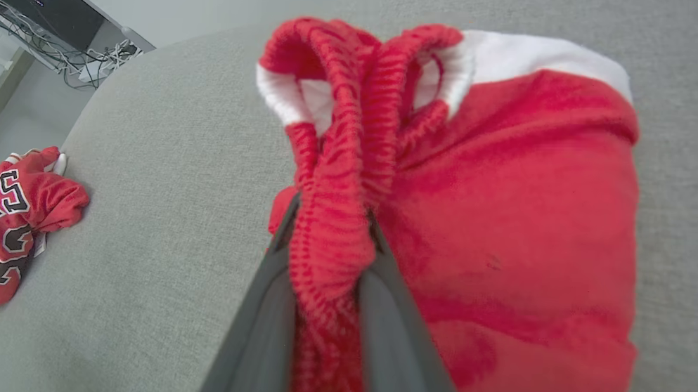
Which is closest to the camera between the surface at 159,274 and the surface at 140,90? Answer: The surface at 159,274 is closer to the camera.
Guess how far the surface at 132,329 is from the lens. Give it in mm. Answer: Approximately 255 mm.
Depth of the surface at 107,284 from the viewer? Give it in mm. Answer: Its depth is about 288 mm.
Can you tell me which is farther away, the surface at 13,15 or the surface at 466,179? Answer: The surface at 13,15 is farther.
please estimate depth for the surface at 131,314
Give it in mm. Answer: Roughly 261 mm.
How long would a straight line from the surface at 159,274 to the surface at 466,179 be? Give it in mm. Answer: Roughly 238 mm.
